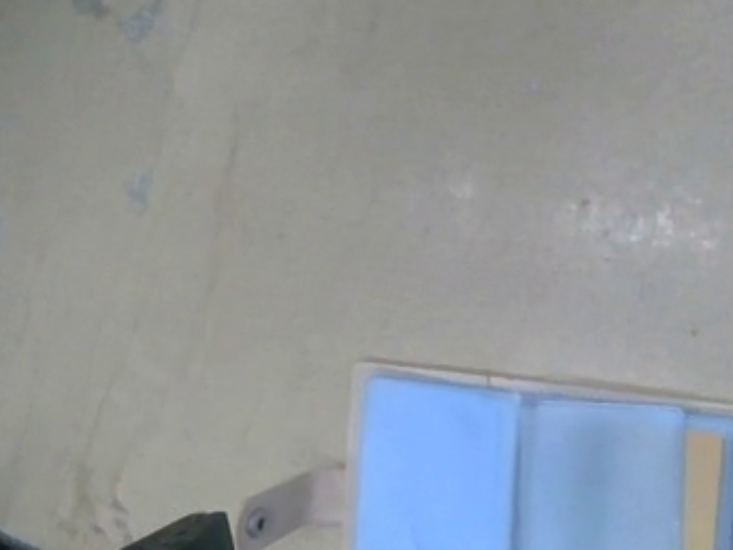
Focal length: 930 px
the spot at [712, 222] z distance from camera: 27.8 centimeters.
the spot at [727, 50] depth value: 27.9 centimeters.
the spot at [448, 88] distance to camera: 33.6 centimeters.
more distant of the spot at [397, 101] / the spot at [727, 209]: The spot at [397, 101].
the spot at [412, 316] camera depth: 34.1 centimeters.
